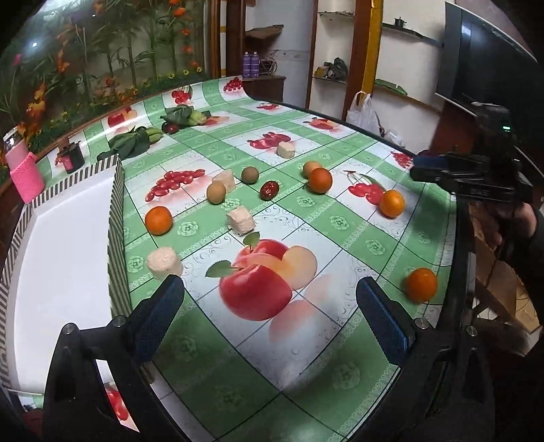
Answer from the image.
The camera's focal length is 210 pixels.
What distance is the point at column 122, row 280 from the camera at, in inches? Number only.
5.3
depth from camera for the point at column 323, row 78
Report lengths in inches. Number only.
41.8
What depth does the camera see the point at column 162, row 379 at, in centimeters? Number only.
9.6
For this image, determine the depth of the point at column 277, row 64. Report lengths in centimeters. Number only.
134.4
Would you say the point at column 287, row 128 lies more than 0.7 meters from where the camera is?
no
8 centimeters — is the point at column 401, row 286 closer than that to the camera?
no
